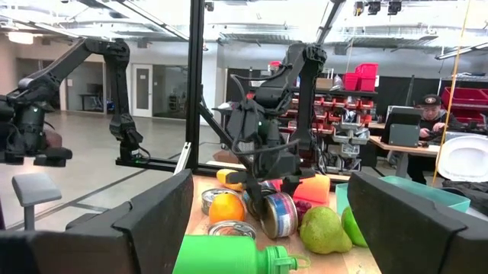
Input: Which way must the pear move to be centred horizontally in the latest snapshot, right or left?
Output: Left
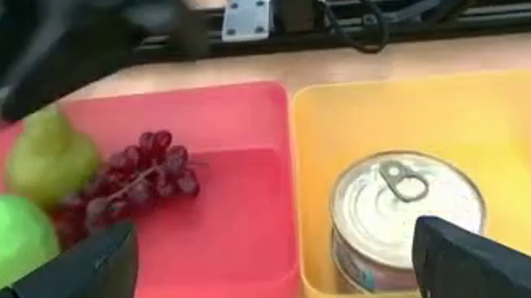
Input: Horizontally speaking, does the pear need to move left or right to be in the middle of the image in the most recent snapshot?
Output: Right
